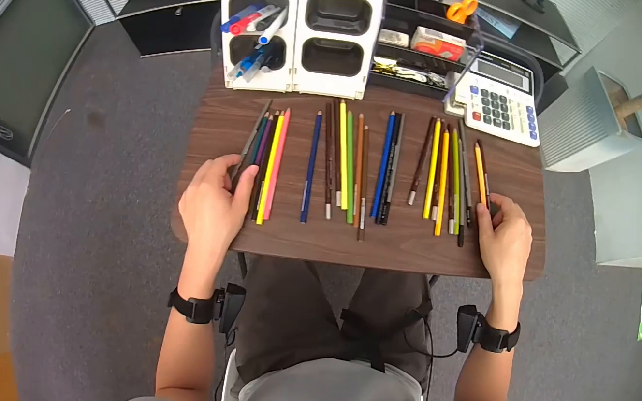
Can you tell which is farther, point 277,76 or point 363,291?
point 363,291

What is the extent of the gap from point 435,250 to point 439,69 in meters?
0.299

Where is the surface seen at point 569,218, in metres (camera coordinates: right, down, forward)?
(1.380, 0.068, 1.221)

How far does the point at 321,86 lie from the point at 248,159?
14.9 centimetres

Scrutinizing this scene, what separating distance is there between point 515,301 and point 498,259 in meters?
0.066

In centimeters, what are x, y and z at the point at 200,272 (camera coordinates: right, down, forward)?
(-14.7, 8.5, 33.3)

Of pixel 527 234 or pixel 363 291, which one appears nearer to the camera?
pixel 527 234

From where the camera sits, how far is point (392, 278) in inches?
22.69

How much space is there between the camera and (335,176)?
40.4cm

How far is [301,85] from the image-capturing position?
41.5cm

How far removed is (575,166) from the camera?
118.4cm

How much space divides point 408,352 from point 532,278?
0.892 feet

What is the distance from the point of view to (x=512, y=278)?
31.6cm

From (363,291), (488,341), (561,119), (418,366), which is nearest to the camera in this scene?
(488,341)

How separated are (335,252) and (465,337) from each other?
226 mm

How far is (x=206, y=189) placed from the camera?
12.97 inches

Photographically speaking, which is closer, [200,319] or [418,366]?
[200,319]

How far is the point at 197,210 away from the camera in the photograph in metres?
0.332

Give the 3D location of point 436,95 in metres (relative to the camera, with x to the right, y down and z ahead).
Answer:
(0.191, -0.179, 0.448)

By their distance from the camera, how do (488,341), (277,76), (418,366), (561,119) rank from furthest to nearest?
(561,119) → (418,366) → (277,76) → (488,341)

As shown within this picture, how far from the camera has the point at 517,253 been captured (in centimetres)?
31.9

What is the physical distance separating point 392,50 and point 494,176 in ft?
0.880

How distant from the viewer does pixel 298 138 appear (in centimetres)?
41.5
